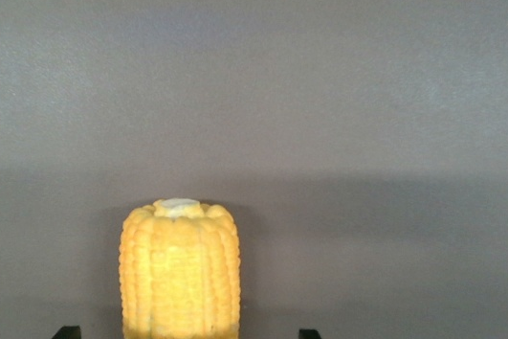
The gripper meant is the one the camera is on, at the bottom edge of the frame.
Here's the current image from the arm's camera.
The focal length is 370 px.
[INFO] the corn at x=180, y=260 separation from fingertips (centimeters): 5
